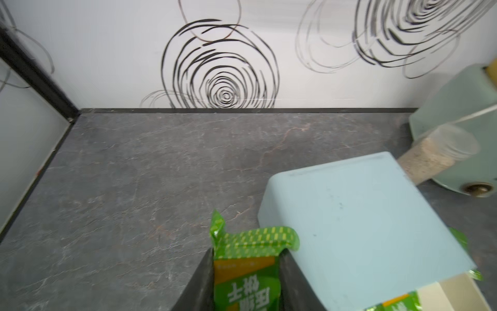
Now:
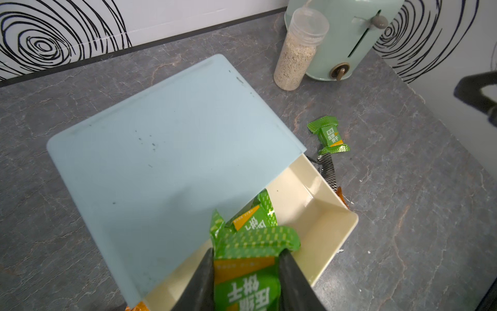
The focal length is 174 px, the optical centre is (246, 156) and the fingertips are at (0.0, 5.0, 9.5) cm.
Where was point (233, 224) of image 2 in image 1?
[382, 304]
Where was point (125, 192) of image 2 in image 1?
[321, 231]
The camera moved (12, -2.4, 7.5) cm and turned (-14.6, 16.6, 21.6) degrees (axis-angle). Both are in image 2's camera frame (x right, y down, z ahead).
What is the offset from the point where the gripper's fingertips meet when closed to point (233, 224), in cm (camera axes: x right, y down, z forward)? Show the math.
Same point in image 1: (382, 304)
Lens distortion: small
Corrected for the turn = (382, 304) rotated by (14.6, -16.6, -21.6) degrees = (329, 190)
Disparity in x = 329 − 233 = 96 px
Pixels from centre = 329 − 246 = 83 px
Depth = (focal length × move right − pixels from centre × move ahead) ÷ disparity = (174 × 12 − 83 × 7.5) ÷ 96 = (2088 − 622.5) ÷ 96 = 1465.5 ÷ 96 = 15.3 cm
Right of the camera ≈ -1.2 cm
Down from the camera ≈ 5.6 cm
From the fingertips = (right, down, depth) − fingertips = (-1.2, 5.6, 15.3) − (0.0, 5.0, 9.5) = (-1.2, 0.6, 5.8) cm
Is that point where the fingertips would close? no
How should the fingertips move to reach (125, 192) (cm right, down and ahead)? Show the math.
Same point in image 1: (321, 231)
Lens distortion: small
Corrected for the turn = (321, 231) rotated by (14.6, -16.6, -21.6) degrees = (276, 160)
Disparity in x = 276 − 125 = 151 px
Pixels from centre = 276 − 246 = 30 px
Depth = (focal length × move right − pixels from centre × move ahead) ÷ disparity = (174 × 12 − 30 × 7.5) ÷ 151 = (2088 − 225) ÷ 151 = 1863 ÷ 151 = 12.3 cm
Right of the camera ≈ -8.6 cm
Down from the camera ≈ 2.3 cm
From the fingertips = (right, down, depth) − fingertips = (-8.6, 2.3, 12.3) − (0.0, 5.0, 9.5) = (-8.6, -2.7, 2.8) cm
Is that point where the fingertips would close? no
